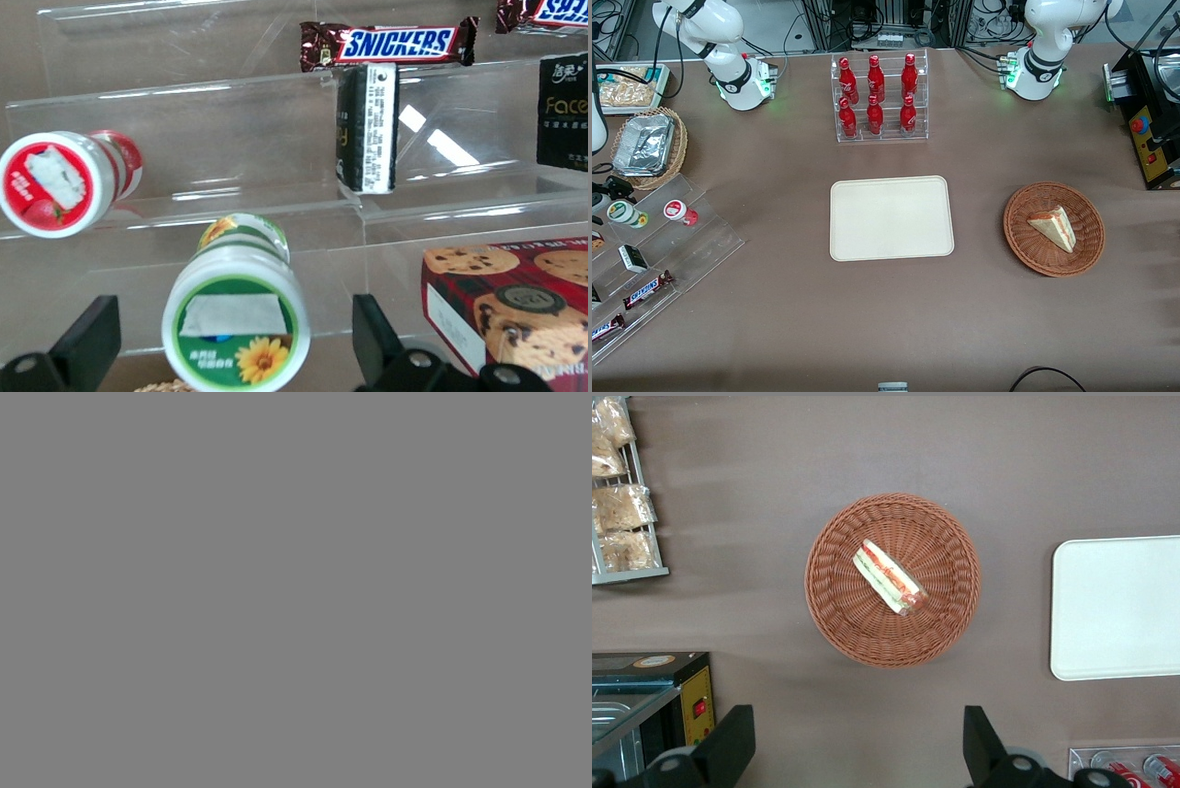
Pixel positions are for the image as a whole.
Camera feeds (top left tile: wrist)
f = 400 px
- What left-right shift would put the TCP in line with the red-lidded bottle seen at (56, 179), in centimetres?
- left 9 centimetres
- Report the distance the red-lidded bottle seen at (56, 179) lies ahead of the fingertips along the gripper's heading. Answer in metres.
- 0.05 metres
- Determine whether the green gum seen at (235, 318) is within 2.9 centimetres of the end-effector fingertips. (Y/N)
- Y
